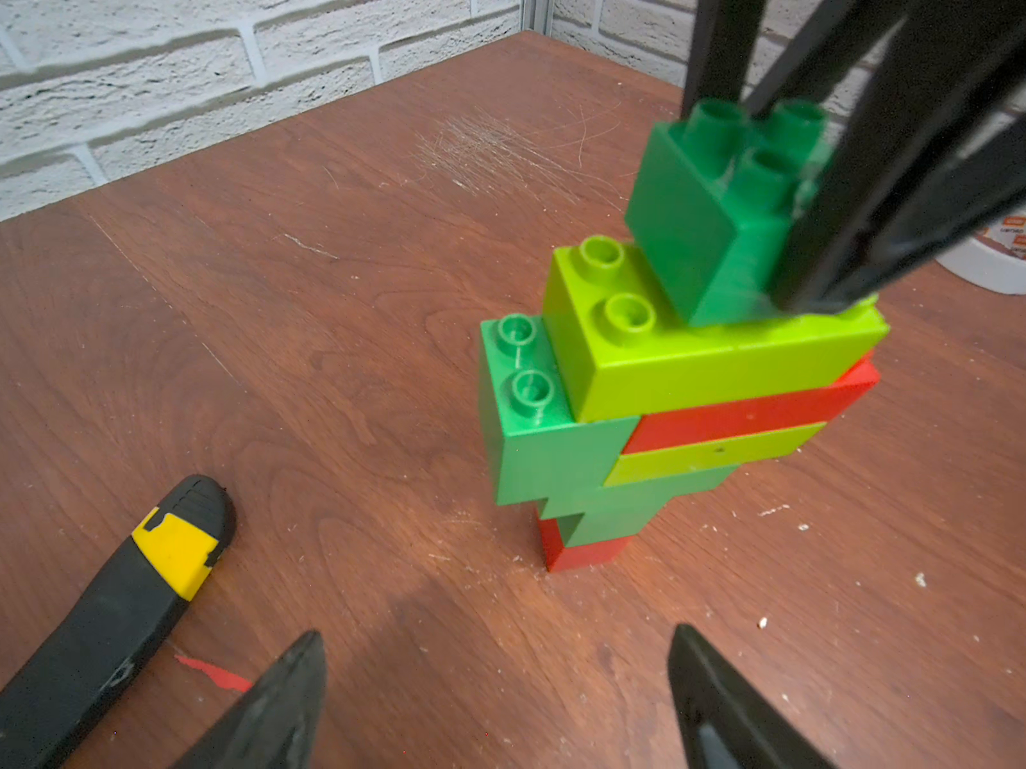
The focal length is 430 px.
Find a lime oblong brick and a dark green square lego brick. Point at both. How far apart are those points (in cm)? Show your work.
Lime oblong brick: at (637, 364), depth ≈ 7.6 cm
Dark green square lego brick: at (551, 455), depth ≈ 9.7 cm
Difference across the image ≈ 2.2 cm
Depth difference = 9.7 − 7.6 = 2.1 cm
Straight-line distance = √(difference across the image² + depth difference²) = √(2.2² + 2.1²) = 3.0 cm
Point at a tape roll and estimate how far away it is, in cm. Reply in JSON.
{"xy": [1000, 252], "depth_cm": 35.3}
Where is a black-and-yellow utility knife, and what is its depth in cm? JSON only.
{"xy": [43, 714], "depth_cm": 15.6}
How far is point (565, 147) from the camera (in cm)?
42.4
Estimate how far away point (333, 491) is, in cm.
22.3
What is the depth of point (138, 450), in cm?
23.1
